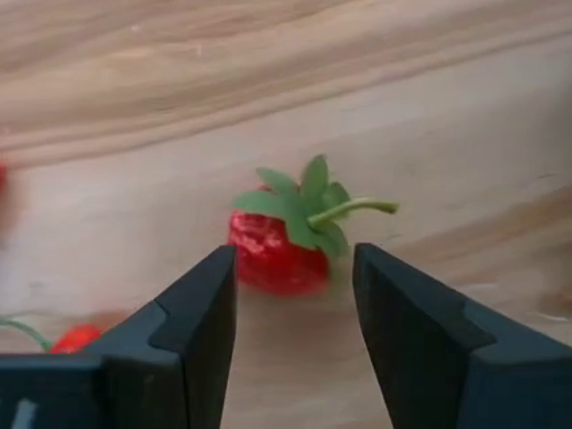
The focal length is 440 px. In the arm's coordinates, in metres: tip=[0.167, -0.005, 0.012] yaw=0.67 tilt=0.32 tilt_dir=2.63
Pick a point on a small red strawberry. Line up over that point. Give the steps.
Small red strawberry: at (283, 247)
Where the gripper would land: (302, 252)
Offset right in the image ~ -0.006 m
Offset up in the image ~ 0.001 m
Image right, in the arm's axes = (cos(yaw), sin(yaw)) = (cos(0.67), sin(0.67)) = (0.784, 0.621)
Image up, in the arm's axes = (-sin(yaw), cos(yaw)) = (-0.621, 0.784)
Move = offset right * image right + offset up * image up = -0.006 * (0.784, 0.621) + 0.001 * (-0.621, 0.784) = (-0.005, -0.003) m
Target = tip + move = (0.167, -0.005) + (-0.005, -0.003) = (0.162, -0.008) m
Distance to move = sqrt((-0.005)**2 + (-0.003)**2) = 0.006 m
Lined up already (within 0.02 m)? 0.006 < 0.02, so yes
